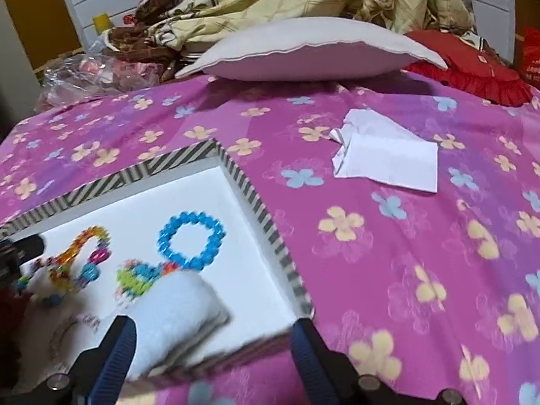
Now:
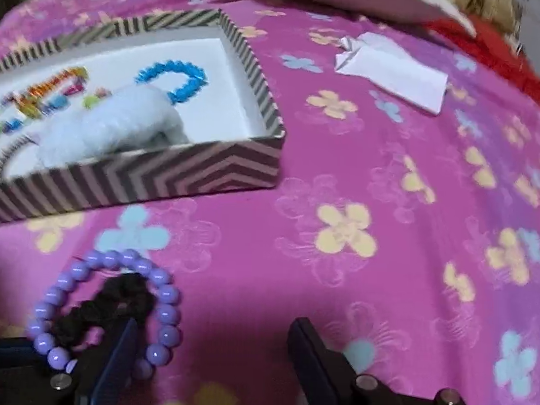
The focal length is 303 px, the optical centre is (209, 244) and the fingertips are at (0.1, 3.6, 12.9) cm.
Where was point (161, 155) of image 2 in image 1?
[218, 356]
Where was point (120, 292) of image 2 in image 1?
out of view
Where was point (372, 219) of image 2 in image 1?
[394, 342]
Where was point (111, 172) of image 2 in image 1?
[178, 373]
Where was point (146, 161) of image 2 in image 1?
[206, 362]
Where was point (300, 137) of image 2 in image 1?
[321, 276]
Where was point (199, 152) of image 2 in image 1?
[249, 346]
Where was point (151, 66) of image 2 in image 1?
[168, 223]
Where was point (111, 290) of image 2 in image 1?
out of view
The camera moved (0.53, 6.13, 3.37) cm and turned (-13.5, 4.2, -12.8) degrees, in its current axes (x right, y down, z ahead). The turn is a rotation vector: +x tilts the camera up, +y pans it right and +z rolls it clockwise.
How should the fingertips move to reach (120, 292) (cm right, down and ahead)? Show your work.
Same point in image 1: out of view, so can't triangulate
Depth by eye: about 12.8 cm
Right of the camera: about -3.9 cm
Down from the camera: about 2.1 cm
From the fingertips = (right, down, depth) - fingertips = (-3.9, 2.1, 12.8) - (0.1, 3.6, 12.9) = (-4.0, -1.5, -0.1) cm
Is that point where the fingertips would close? maybe
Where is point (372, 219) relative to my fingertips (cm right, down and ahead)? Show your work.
Same point in image 1: (394, 342)
Lens distortion: too large to triangulate
Depth by eye: about 15.2 cm
Right of the camera: about 9.1 cm
Down from the camera: about -1.4 cm
From the fingertips = (right, down, depth) - fingertips = (9.1, -1.4, 15.2) - (0.1, 3.6, 12.9) = (9.0, -5.0, 2.3) cm
Is that point where the fingertips would close? no
